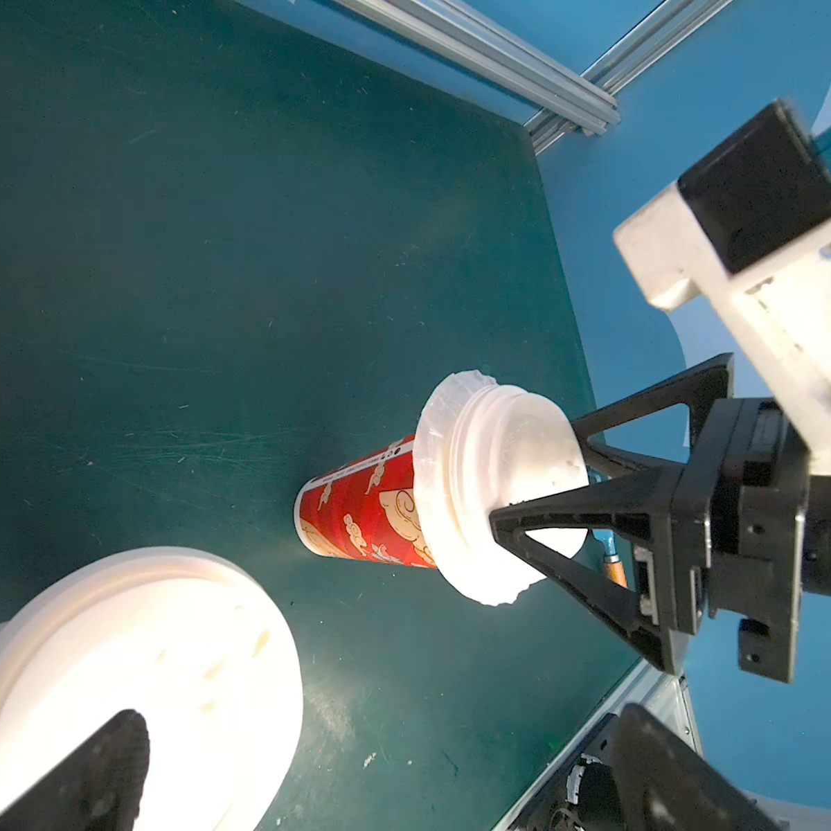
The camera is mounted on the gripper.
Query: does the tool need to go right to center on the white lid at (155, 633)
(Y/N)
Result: N
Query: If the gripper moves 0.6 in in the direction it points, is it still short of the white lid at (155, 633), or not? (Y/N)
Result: Y
